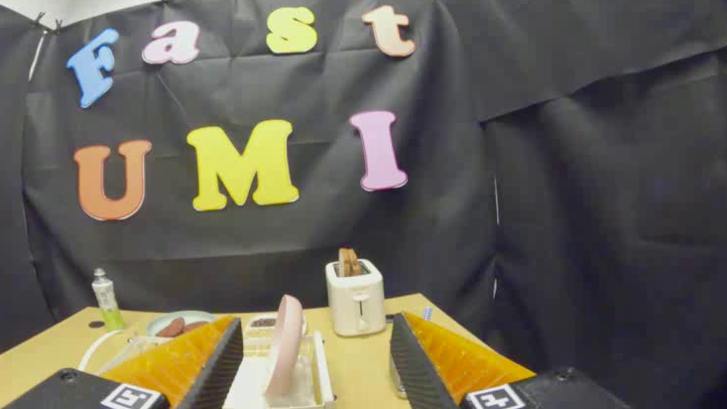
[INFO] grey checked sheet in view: no
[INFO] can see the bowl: yes
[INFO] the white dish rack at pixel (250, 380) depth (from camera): 49.2 centimeters
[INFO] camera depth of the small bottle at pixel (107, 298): 60.5 centimeters
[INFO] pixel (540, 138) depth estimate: 86.4 centimeters
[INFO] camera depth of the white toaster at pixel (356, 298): 71.1 centimeters
